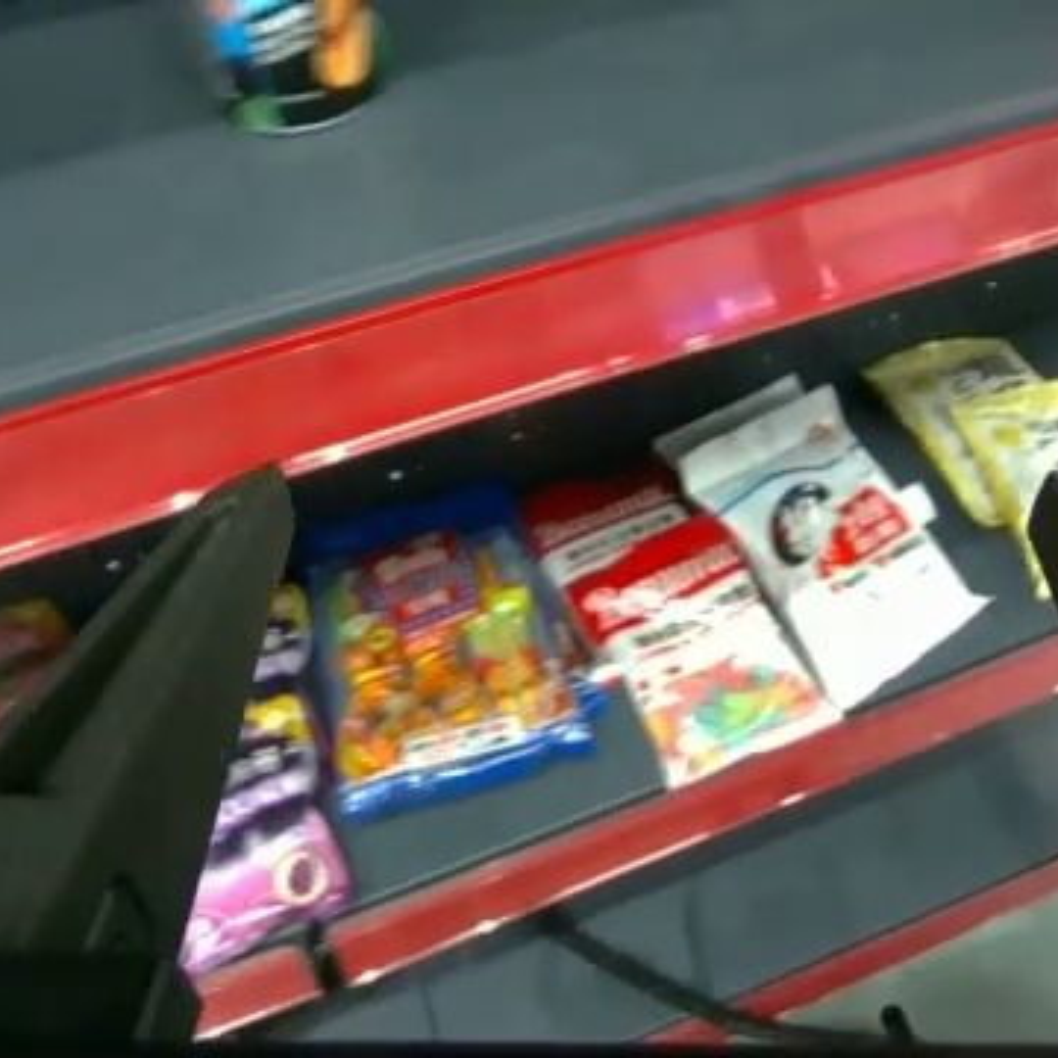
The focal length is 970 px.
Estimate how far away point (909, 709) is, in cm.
65.9
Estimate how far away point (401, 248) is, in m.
0.30
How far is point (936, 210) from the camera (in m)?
0.31
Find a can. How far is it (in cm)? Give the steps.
Position in the image: (292, 48)
Edges: (210, 66), (380, 66)
Apparent size = 380 - 210 = 170 px
Actual size ≈ 6.1 cm
Distance = focal length * actual size / apparent size = 970 * 6.1 / 170 = 34.8 cm
